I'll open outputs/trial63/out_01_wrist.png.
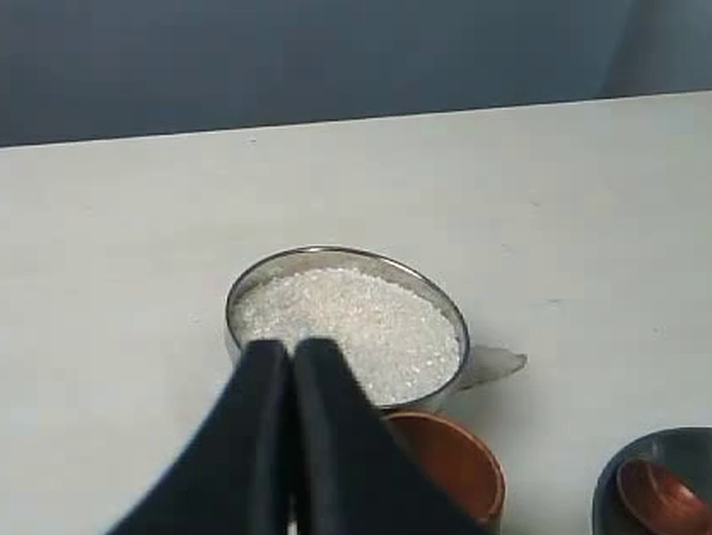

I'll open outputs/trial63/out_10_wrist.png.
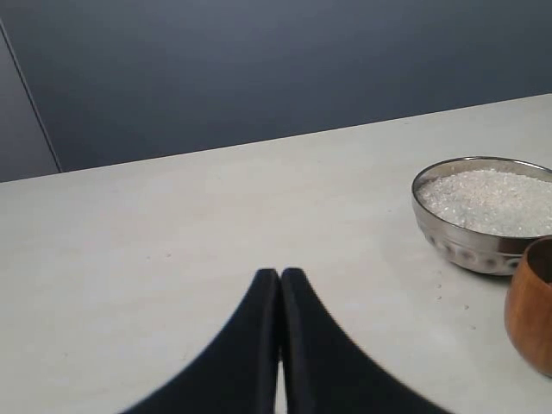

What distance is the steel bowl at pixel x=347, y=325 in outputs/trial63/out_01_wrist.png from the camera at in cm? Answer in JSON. {"estimate_cm": 51.3}
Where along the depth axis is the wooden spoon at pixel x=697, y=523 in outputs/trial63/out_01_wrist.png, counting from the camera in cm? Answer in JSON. {"estimate_cm": 49.1}
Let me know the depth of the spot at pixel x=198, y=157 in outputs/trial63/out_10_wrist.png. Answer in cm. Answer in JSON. {"estimate_cm": 67.7}
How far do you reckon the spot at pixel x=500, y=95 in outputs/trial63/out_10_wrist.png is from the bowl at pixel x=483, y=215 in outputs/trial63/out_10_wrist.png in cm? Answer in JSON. {"estimate_cm": 66.9}
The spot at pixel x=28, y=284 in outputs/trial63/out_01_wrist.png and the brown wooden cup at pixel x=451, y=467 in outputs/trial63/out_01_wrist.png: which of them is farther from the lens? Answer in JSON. {"estimate": "spot at pixel x=28, y=284 in outputs/trial63/out_01_wrist.png"}
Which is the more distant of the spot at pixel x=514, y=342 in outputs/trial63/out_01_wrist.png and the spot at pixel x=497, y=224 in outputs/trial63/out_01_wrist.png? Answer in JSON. {"estimate": "spot at pixel x=497, y=224 in outputs/trial63/out_01_wrist.png"}
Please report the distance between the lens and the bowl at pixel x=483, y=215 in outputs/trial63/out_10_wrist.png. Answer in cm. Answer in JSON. {"estimate_cm": 36.7}
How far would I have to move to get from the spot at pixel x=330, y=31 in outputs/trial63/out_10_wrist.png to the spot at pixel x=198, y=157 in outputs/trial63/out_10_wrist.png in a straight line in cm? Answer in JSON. {"estimate_cm": 37.8}
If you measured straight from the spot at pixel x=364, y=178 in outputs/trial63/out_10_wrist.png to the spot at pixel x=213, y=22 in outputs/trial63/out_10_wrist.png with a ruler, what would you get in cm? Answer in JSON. {"estimate_cm": 45.8}
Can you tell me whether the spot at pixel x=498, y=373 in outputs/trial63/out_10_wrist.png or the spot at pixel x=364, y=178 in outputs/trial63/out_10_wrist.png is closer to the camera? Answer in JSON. {"estimate": "spot at pixel x=498, y=373 in outputs/trial63/out_10_wrist.png"}
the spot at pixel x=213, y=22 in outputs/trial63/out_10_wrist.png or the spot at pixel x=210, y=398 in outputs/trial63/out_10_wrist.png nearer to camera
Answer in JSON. {"estimate": "spot at pixel x=210, y=398 in outputs/trial63/out_10_wrist.png"}
